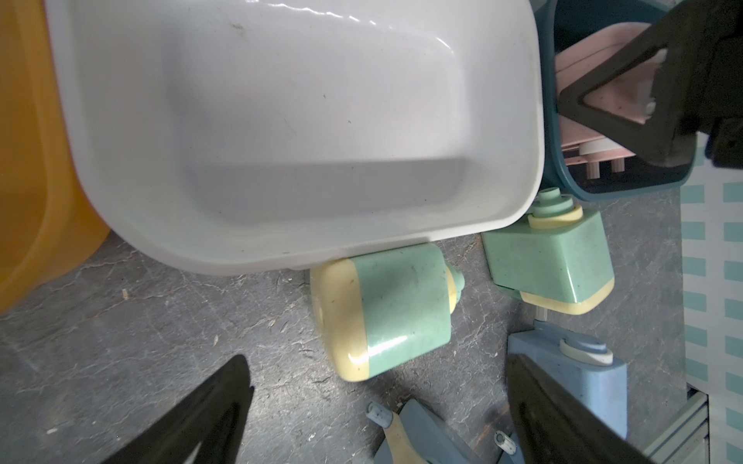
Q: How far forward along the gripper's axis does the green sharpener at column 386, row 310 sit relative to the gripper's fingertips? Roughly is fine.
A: About 3 centimeters, forward only.
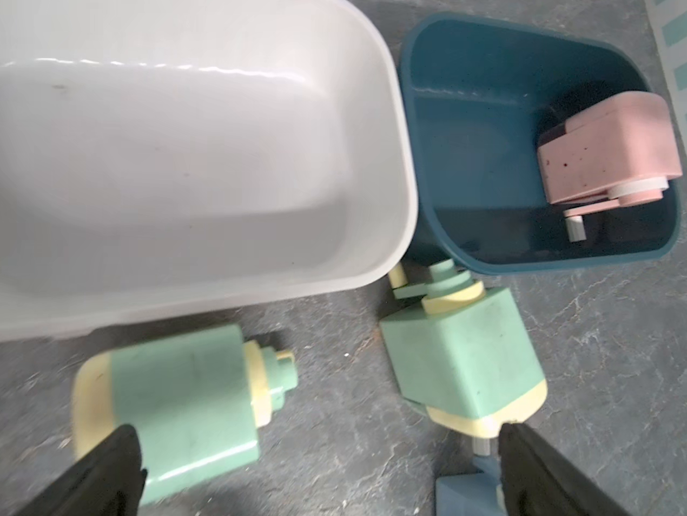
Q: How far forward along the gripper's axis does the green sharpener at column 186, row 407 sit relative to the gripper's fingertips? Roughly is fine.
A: About 3 centimeters, forward only.
